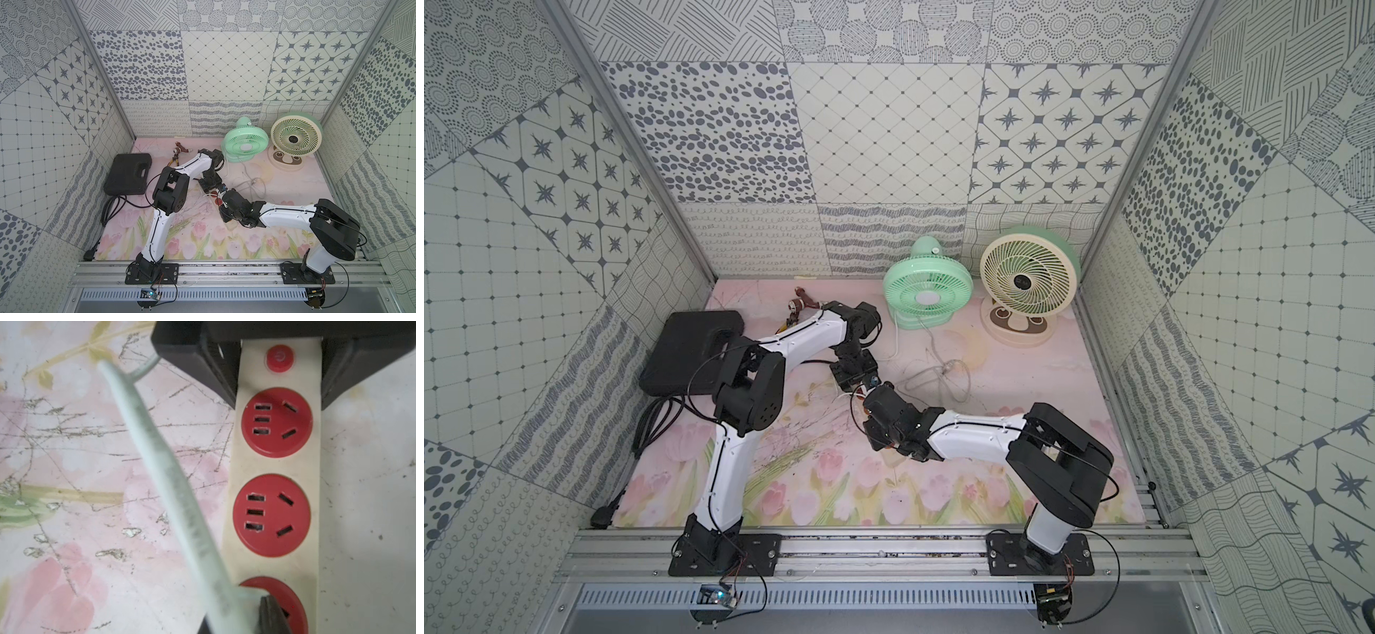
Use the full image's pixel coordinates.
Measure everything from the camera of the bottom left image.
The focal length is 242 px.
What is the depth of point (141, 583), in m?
0.149
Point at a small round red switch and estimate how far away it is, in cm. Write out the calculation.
Pixel: (279, 358)
Opposite edges: (266, 358), (294, 358)
Size in the image = 294 - 266 = 28 px
Physical size ≈ 1.6 cm
Depth = focal length · physical size / size in the image = 242 · 1.6 / 28 = 13.8 cm
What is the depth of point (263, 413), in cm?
12.6
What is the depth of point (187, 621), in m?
0.140
